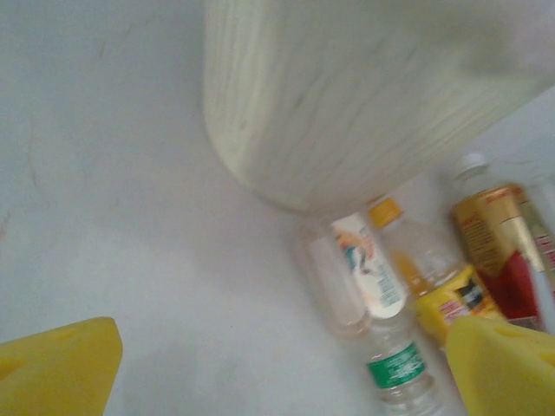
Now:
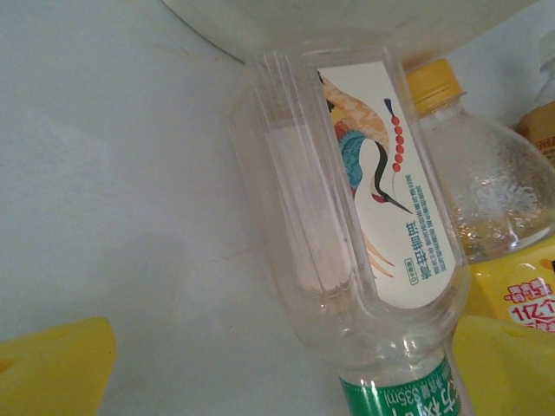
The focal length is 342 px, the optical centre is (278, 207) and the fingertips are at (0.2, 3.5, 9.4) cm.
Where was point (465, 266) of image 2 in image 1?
[412, 297]
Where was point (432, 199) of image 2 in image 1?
[389, 269]
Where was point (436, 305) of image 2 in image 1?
[399, 315]
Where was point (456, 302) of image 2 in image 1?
[409, 313]
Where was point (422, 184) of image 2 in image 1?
[383, 263]
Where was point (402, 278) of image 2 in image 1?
[381, 305]
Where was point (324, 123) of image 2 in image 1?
[336, 245]
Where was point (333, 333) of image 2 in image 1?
[356, 338]
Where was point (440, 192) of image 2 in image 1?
[392, 265]
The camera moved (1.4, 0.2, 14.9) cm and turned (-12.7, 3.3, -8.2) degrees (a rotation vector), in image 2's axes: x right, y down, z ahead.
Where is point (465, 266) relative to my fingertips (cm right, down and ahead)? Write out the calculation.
Same point in image 1: (412, 297)
Lens distortion: small
With the camera's turn undone = (412, 297) rotated by (12.7, -3.3, 8.2) degrees = (377, 234)
Parallax in x = 377 - 465 = -88 px
Pixels from centre = 377 - 278 = 99 px
Depth = (focal length * move right - pixels from centre * move ahead) / parallax = (342 * 1.4 - 99 * 14.9) / (-88) = (478.8 - 1475.1) / (-88) = -996.3 / (-88) = 11.3 cm
Right of the camera = (x - centre x) * depth / focal length = (465 - 278) * 11.3 / 342 = 6.2 cm
Down from the camera = (y - centre y) * depth / focal length = (266 - 207) * 11.3 / 342 = 1.9 cm
From the fingertips = (right, down, depth) - fingertips = (6.2, 1.9, 11.3) - (0.2, 3.5, 9.4) = (6.0, -1.6, 1.9) cm
Is that point where the fingertips would close? no
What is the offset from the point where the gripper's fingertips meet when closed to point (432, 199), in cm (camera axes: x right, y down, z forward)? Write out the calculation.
Same point in image 1: (389, 269)
Lens distortion: small
With the camera's turn undone = (389, 269) rotated by (12.7, -3.3, 8.2) degrees = (361, 206)
Parallax in x = 361 - 432 = -71 px
Pixels from centre = 361 - 278 = 83 px
Depth = (focal length * move right - pixels from centre * move ahead) / parallax = (342 * 1.4 - 83 * 14.9) / (-71) = (478.8 - 1236.7) / (-71) = -757.9 / (-71) = 10.7 cm
Right of the camera = (x - centre x) * depth / focal length = (432 - 278) * 10.7 / 342 = 4.8 cm
Down from the camera = (y - centre y) * depth / focal length = (199 - 207) * 10.7 / 342 = -0.3 cm
From the fingertips = (right, down, depth) - fingertips = (4.8, -0.3, 10.7) - (0.2, 3.5, 9.4) = (4.6, -3.8, 1.3) cm
Is that point where the fingertips would close? no
